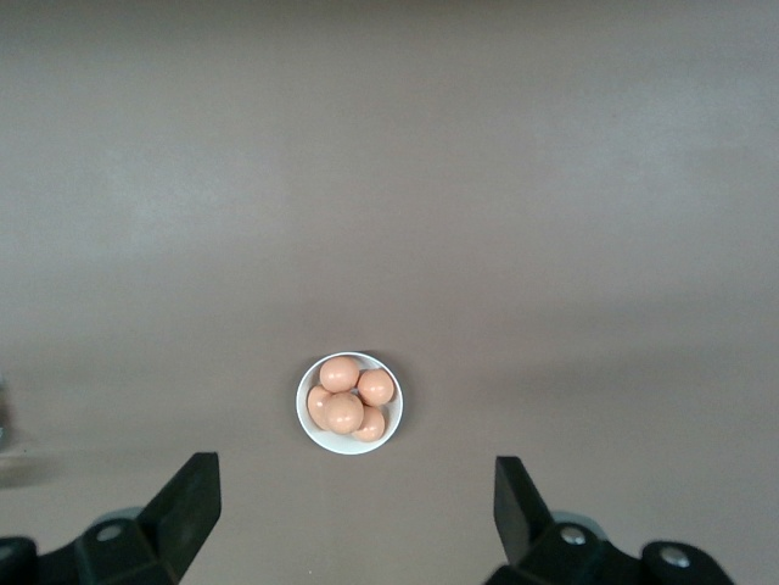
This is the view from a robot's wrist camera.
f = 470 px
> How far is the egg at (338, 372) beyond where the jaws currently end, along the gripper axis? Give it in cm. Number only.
34.5
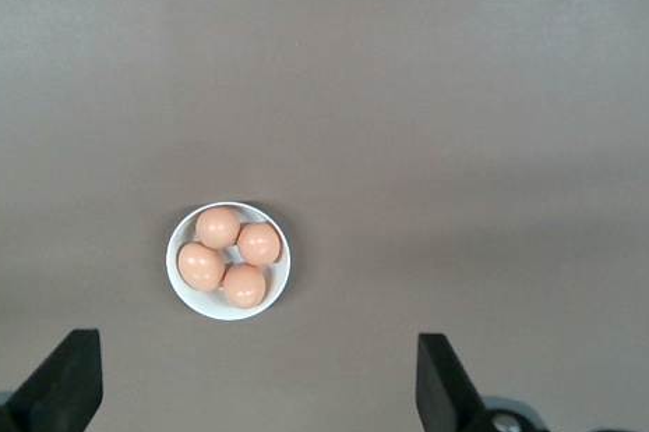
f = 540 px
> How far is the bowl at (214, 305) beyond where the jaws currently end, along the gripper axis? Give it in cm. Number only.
35.6
